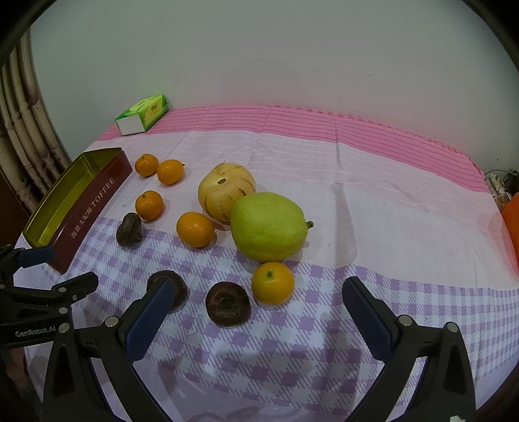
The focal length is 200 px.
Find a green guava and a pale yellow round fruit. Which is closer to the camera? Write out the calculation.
Green guava: pixel (269, 227), depth ≈ 15.1 cm
Pale yellow round fruit: pixel (227, 182), depth ≈ 20.1 cm
Comparison: 15.1 < 20.1
Answer: green guava
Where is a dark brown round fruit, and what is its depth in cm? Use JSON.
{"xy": [227, 304], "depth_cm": 14.8}
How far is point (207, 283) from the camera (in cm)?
18.2
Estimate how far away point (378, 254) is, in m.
0.190
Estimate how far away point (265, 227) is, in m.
0.152
